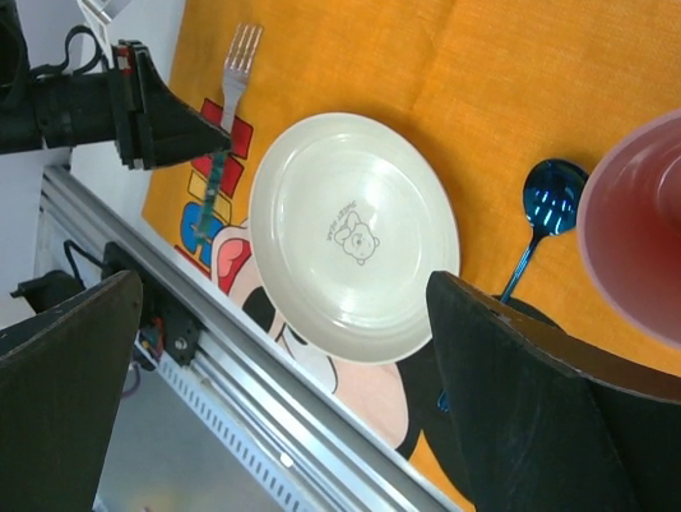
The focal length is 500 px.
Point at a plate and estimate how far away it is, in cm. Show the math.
Pixel: (353, 227)
Edges: (318, 115), (391, 361)
Size in the image = sqrt((391 - 318)**2 + (361 - 115)**2) = 257 px
True size ~ 19.6 cm
Distance from the camera = focal length * true size / size in the image = 500 * 19.6 / 257 = 38.1 cm
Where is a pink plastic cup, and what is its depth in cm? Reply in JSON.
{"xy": [640, 227], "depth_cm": 23.0}
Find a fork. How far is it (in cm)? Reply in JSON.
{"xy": [246, 38], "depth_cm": 45.4}
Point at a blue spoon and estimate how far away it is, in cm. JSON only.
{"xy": [555, 183], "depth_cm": 28.7}
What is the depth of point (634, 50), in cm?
27.0
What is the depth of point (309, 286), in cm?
44.6
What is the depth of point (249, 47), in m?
0.454
